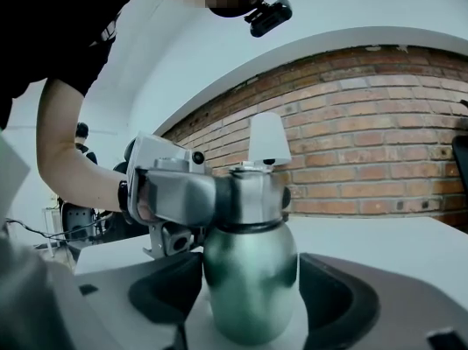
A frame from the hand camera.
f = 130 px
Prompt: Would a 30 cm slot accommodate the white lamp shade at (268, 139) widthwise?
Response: Yes.

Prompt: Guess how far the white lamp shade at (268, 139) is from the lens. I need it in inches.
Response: 16.3 in.

